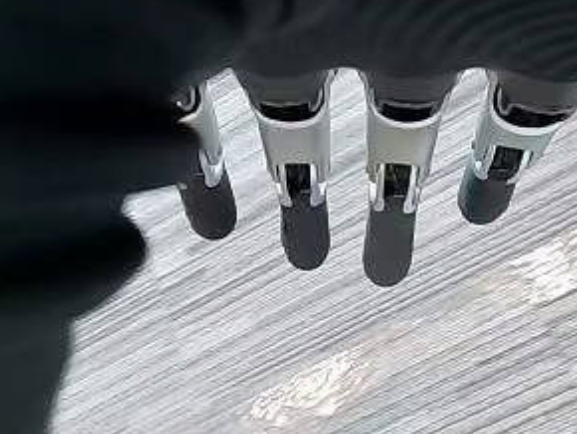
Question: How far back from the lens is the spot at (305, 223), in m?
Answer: 0.160 metres

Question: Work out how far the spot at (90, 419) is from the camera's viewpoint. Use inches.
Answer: 28.0 inches

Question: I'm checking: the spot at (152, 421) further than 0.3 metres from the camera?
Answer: yes

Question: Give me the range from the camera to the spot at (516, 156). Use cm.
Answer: 14.0 centimetres

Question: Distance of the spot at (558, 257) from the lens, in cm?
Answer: 54.5 centimetres

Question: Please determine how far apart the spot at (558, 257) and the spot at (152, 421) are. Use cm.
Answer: 46.9 centimetres

